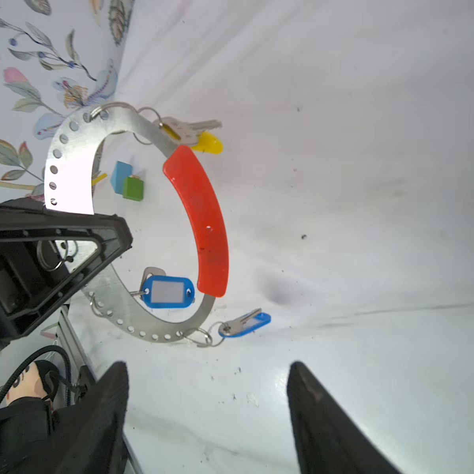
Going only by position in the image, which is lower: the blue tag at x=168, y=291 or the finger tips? the finger tips
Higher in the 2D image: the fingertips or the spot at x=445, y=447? the fingertips
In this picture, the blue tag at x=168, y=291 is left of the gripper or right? left
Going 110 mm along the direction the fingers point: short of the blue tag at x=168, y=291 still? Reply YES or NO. NO
